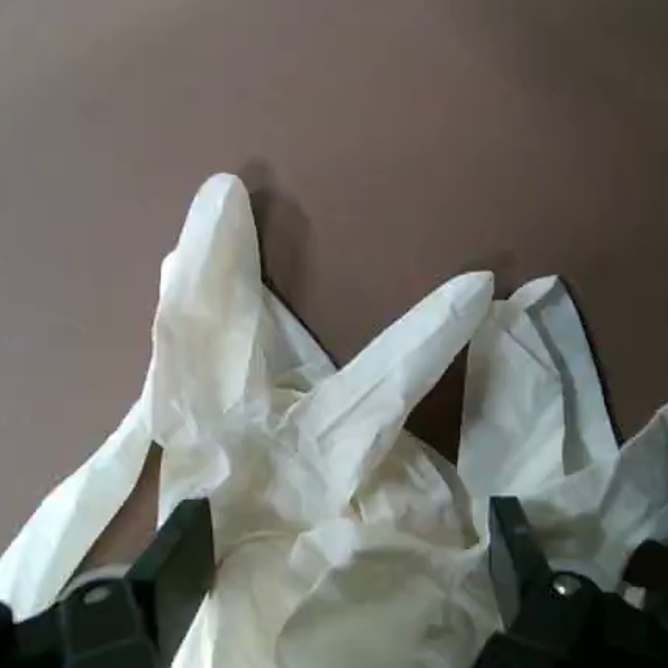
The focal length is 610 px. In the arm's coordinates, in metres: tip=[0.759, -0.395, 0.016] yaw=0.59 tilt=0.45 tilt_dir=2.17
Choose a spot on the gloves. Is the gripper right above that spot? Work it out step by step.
Gloves: pixel (355, 472)
Where the gripper would land: (354, 513)
Offset right in the picture ≈ 0.001 m
Offset up in the picture ≈ 0.010 m
Picture right, in the arm's axes = (cos(yaw), sin(yaw)) = (cos(0.59), sin(0.59)) = (0.831, 0.556)
Picture up, in the arm's axes = (-sin(yaw), cos(yaw)) = (-0.556, 0.831)
Move = offset right × picture right + offset up × picture up = 0.001 × (0.831, 0.556) + 0.010 × (-0.556, 0.831) = (-0.005, 0.009) m
Target = tip + move = (0.759, -0.395) + (-0.005, 0.009) = (0.754, -0.386) m
Distance to move = √((-0.005)² + 0.009²) = 0.010 m
Lined up (within 0.02 m)? 0.010 < 0.02, so yes
